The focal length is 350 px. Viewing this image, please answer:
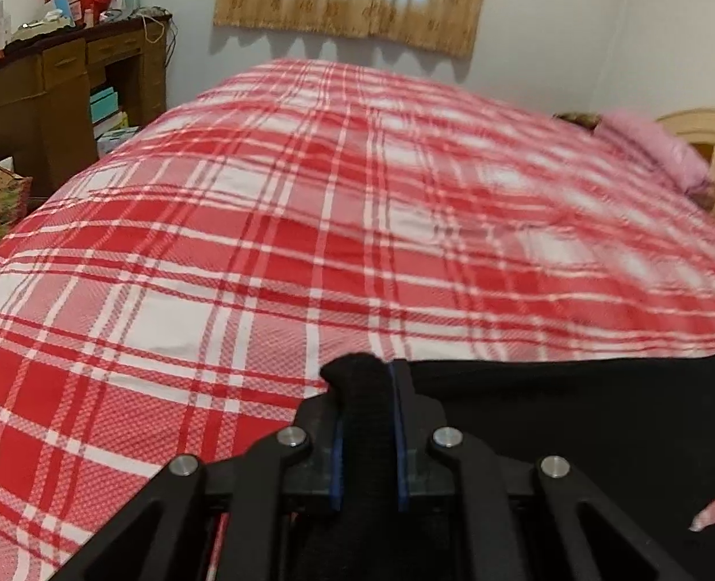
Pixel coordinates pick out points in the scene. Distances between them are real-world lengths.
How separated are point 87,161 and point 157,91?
0.759 metres

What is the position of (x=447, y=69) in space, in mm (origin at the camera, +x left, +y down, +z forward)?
(-533, -1323, 1763)

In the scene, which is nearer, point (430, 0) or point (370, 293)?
point (370, 293)

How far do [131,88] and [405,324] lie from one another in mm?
2105

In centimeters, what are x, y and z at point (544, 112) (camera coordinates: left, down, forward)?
(-123.8, -117.5, 188.0)

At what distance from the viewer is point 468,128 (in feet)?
2.081

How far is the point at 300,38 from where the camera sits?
1637 millimetres

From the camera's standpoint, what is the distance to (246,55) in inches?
66.27

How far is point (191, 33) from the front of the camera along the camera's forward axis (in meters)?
1.534

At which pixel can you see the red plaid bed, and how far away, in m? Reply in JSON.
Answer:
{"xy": [264, 244], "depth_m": 0.243}

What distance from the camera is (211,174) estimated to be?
0.947ft

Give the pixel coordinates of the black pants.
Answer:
(580, 422)

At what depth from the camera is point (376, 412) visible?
101mm

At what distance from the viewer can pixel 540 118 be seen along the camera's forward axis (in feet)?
3.473

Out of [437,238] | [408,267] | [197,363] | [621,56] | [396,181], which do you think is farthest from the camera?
[621,56]

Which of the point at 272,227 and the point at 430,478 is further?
the point at 272,227

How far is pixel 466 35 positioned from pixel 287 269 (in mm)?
2085

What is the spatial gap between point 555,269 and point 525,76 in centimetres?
212.4

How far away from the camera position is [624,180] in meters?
0.706
